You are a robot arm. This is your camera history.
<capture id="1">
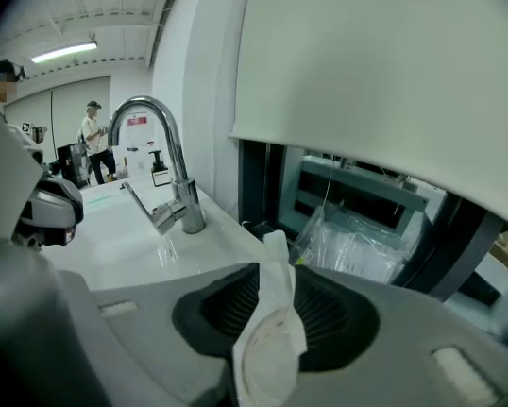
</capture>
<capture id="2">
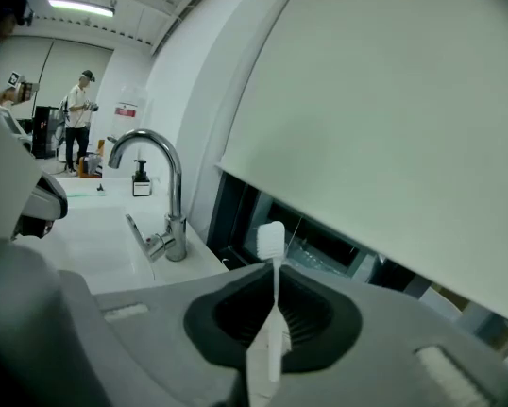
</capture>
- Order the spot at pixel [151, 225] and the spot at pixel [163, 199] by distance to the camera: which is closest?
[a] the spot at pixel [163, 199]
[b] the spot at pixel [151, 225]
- [b]
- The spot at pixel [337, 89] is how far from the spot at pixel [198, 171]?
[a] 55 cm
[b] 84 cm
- [a]
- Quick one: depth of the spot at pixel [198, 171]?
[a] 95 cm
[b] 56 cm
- [b]
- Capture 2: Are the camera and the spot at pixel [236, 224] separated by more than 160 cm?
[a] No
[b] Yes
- [a]
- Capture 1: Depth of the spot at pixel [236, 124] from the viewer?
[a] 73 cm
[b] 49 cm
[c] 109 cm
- [b]
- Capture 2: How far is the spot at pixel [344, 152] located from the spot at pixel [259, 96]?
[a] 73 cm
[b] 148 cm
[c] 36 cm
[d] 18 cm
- [c]
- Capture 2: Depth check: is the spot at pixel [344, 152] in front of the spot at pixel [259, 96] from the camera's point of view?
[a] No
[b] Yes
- [b]
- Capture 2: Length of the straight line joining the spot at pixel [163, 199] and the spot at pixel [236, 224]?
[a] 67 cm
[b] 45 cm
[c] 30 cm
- [b]
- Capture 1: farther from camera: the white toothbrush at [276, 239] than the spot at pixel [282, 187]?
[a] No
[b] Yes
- [a]
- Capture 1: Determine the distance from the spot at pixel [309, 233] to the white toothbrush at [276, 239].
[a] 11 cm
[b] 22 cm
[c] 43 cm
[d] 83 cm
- [c]
